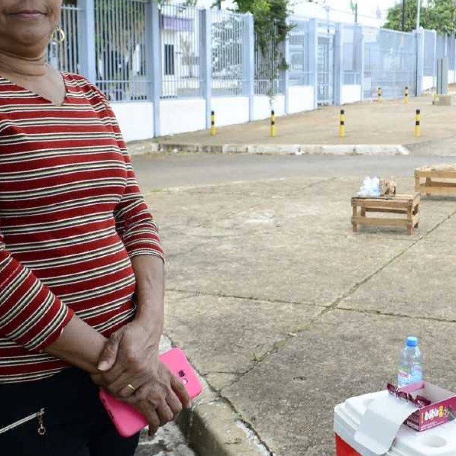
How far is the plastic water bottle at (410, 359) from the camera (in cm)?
289.1
